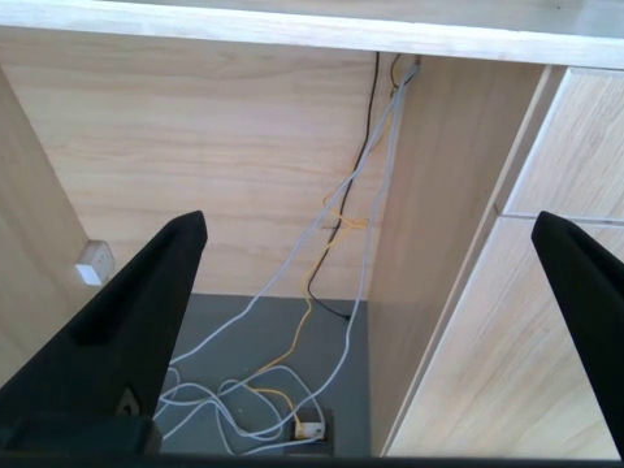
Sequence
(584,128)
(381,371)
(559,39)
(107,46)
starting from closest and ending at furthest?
(559,39), (584,128), (107,46), (381,371)

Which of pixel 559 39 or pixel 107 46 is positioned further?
pixel 107 46

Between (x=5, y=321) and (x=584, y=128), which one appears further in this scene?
(x=5, y=321)

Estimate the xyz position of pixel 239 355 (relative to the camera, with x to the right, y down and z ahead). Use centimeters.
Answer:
(-17.7, 30.9, 112.9)

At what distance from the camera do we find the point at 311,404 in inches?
41.03

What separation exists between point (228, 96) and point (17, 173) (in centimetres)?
42.8

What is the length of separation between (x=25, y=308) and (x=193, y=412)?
1.356 ft

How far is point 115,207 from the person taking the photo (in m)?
1.056

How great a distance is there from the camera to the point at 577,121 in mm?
275

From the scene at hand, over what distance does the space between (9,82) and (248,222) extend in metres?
0.511

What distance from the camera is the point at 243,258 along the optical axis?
1.143 meters

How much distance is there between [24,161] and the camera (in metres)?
0.902

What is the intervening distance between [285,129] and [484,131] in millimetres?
534

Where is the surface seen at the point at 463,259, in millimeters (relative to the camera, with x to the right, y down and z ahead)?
(147, 26, 419)

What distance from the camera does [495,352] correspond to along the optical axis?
49.0cm

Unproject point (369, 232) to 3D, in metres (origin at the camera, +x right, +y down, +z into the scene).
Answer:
(0.139, -0.001, 1.030)

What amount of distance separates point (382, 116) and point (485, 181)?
0.473 m

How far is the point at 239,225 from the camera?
1.062 m

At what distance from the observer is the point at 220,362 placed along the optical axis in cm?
112.0

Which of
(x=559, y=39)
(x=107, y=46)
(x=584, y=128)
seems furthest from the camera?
(x=107, y=46)

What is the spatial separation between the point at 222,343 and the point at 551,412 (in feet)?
2.601

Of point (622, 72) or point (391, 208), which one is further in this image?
point (391, 208)

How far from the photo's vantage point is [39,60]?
822mm
